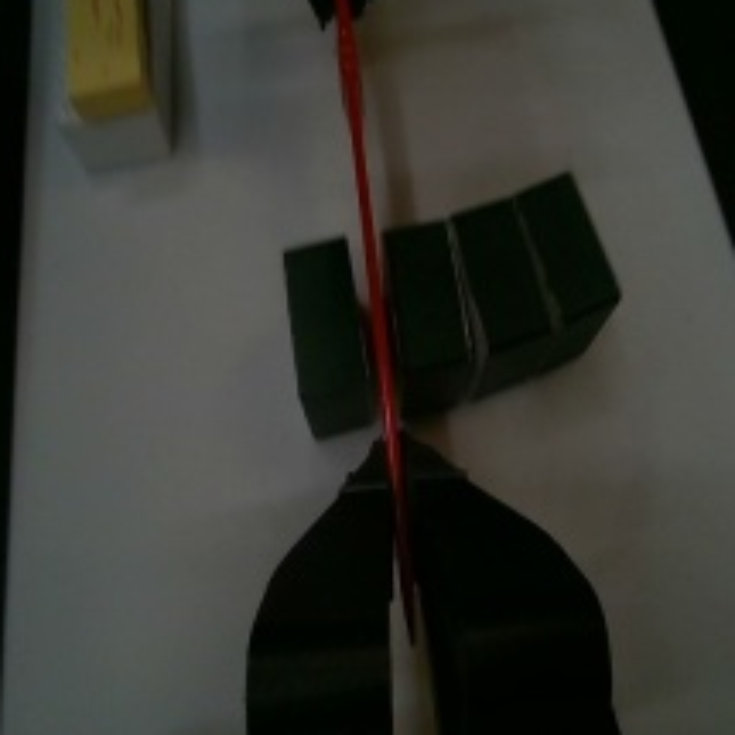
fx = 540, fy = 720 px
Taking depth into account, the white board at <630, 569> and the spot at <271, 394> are 14.3 centimetres apart.
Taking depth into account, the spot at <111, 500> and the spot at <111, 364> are 4.1 centimetres apart.
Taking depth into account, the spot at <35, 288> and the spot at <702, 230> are 27.9 centimetres apart.
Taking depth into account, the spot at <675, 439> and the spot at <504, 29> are 15.5 centimetres apart.
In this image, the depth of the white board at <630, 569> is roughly 18.9 centimetres.
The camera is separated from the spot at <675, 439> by 20.1 centimetres.
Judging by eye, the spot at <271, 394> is 21.1 centimetres from the camera.
